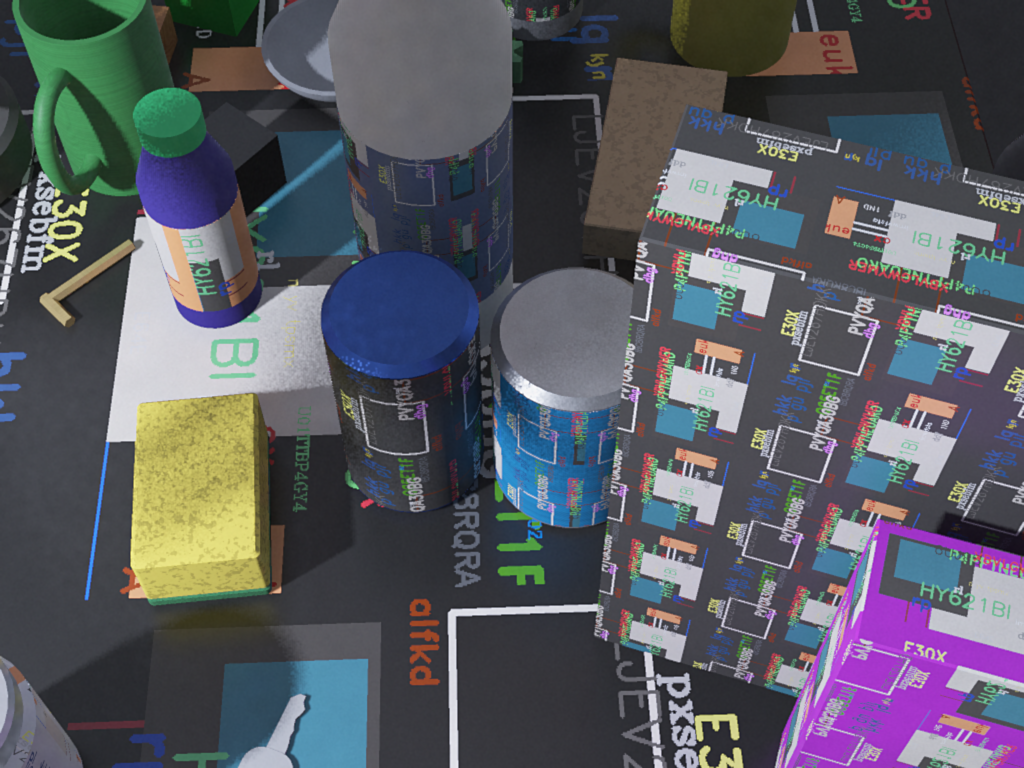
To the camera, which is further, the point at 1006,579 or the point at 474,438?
the point at 474,438

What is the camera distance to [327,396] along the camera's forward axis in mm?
722

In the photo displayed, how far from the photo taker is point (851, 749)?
50.7 centimetres

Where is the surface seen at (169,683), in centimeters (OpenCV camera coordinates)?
(-15.1, 13.2, 64.0)

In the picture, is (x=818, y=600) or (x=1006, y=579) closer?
(x=1006, y=579)

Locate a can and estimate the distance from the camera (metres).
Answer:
(559, 393), 0.592 metres

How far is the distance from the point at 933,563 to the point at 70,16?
1.761 feet

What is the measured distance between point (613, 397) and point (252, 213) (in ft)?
0.930

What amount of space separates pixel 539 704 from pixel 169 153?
0.293 m

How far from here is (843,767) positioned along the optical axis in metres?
0.522

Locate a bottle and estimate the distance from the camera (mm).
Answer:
(195,212), 670 mm

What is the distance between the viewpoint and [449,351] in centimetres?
59.1

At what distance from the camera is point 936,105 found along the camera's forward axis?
32.67 inches

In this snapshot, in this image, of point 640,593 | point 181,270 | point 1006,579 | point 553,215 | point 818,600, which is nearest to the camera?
point 1006,579

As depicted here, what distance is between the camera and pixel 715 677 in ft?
2.103

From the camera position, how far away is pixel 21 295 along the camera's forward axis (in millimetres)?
757

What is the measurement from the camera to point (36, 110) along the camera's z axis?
706mm

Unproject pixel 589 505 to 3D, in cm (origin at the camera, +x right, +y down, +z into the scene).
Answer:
(3.5, 5.5, 66.0)

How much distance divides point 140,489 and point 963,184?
38.6 cm
